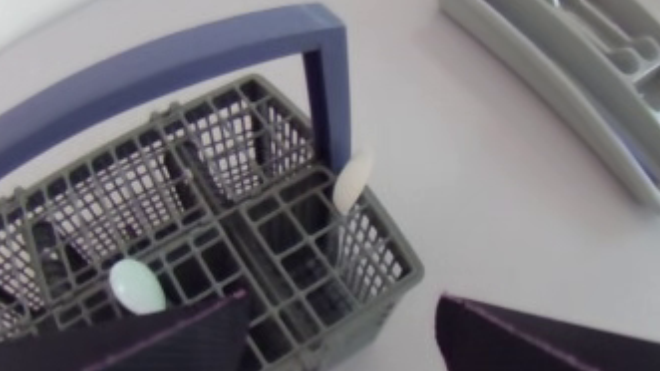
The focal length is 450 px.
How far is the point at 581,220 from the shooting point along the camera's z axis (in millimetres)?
346

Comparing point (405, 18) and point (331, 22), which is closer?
point (331, 22)

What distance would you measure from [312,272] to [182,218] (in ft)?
0.21

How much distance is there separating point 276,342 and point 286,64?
0.31 m

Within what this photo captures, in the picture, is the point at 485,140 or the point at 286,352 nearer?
the point at 286,352

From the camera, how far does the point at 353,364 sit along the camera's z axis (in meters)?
0.28

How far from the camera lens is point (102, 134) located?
37.2 cm

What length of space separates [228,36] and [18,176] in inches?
13.14

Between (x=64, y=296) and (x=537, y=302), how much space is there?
30.7 centimetres

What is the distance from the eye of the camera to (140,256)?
0.606ft

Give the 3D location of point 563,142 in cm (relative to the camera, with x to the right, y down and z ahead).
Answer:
(22.4, -4.2, 39.3)

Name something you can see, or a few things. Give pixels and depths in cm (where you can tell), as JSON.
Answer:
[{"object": "basket", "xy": [80, 238]}, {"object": "pale green utensil", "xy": [136, 282], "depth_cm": 15.6}, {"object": "white handle", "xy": [349, 188], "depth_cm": 19.4}]

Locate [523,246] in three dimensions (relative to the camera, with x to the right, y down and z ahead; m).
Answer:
(0.152, 0.048, 0.331)

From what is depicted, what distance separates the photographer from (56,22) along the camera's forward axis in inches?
18.11

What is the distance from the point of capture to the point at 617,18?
512 mm

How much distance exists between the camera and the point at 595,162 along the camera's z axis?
0.38 meters

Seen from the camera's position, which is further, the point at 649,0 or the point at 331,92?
the point at 649,0

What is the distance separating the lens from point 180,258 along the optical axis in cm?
18.5
